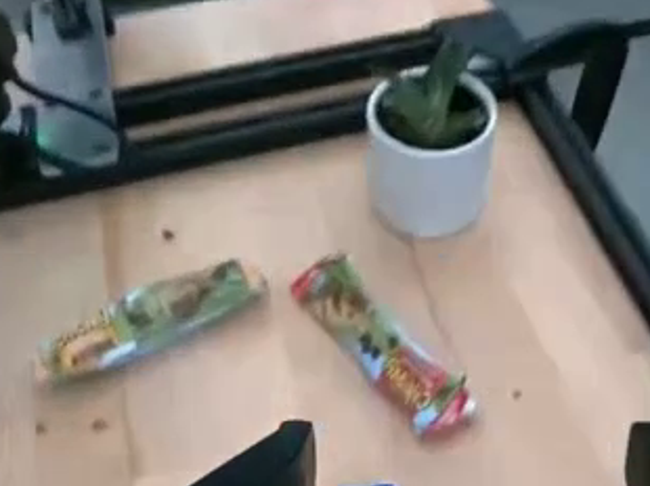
<question>Is a right pan the correct fix for the green bar at pixel [145, 317] being off-centre?</question>
<answer>No</answer>
<question>A hand sweeping in sideways from the left side of the frame would come level with which one first, the red bar at pixel [378, 344] or the green bar at pixel [145, 317]?</question>
<answer>The green bar</answer>
